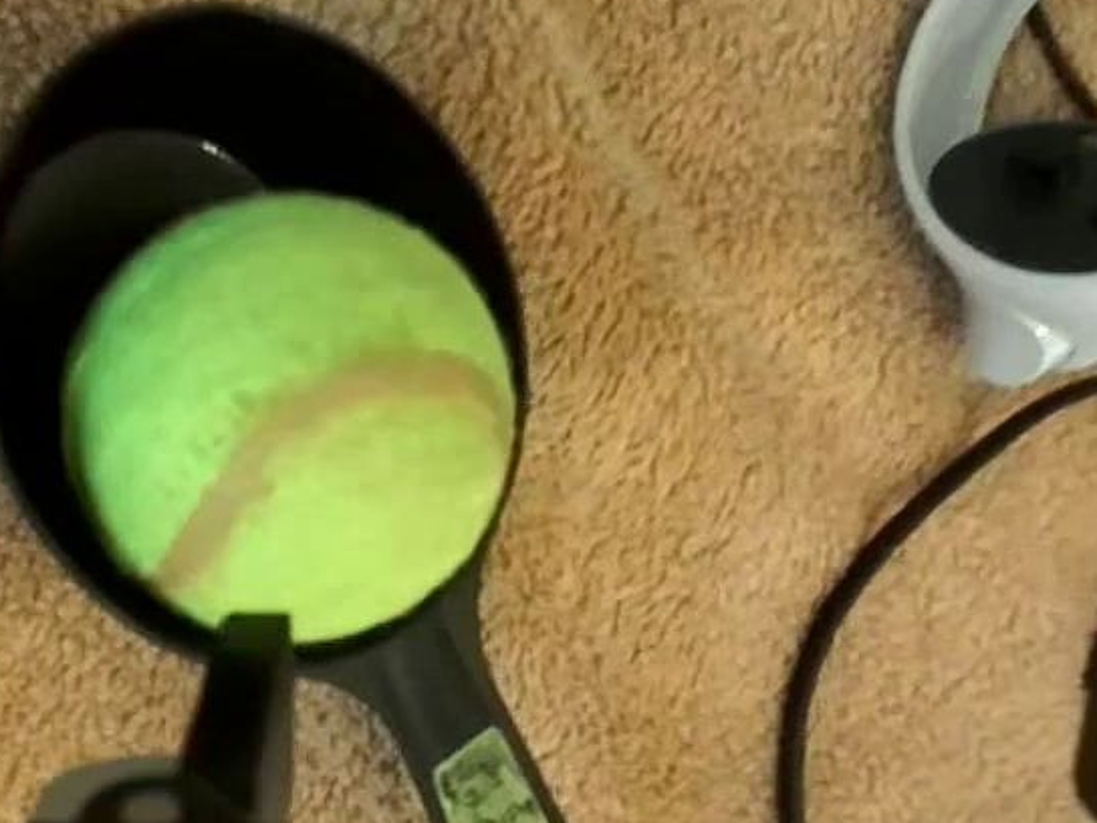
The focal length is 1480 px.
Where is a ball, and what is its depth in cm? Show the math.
Position in the image: (287, 408)
Endpoints: (68, 369), (509, 458)
Size in pixels = √((509 − 68)² + (458 − 369)²) = 450 px
Actual size ≈ 6.1 cm
Distance from the camera = focal length × actual size ÷ size in pixels = 1480 × 6.1 ÷ 450 = 20.1 cm
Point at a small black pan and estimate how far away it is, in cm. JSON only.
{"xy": [216, 105], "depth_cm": 21.7}
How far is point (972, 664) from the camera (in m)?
0.331
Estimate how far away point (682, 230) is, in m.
0.281
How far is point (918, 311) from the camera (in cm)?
31.3
